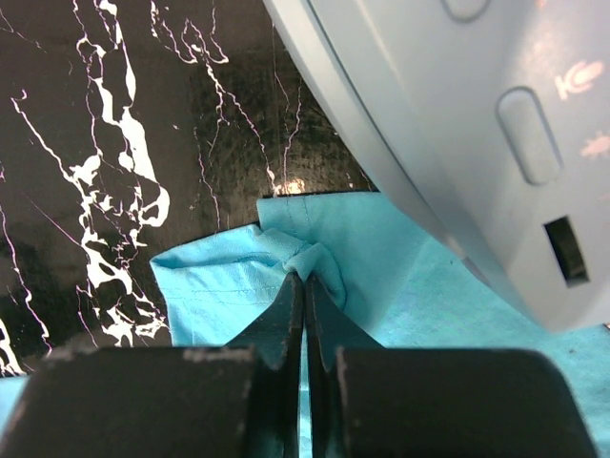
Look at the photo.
<question>In this picture, how far from the camera is the spot at x=330, y=282 (centimetres)?</question>
<answer>14.9</answer>
<question>how far apart the spot at x=265, y=208 and the spot at x=541, y=407
Report lengths in centimetres.</question>
<answer>12.7</answer>
<question>Is the camera more than 20 cm away from the spot at x=293, y=110?</question>
<answer>no</answer>
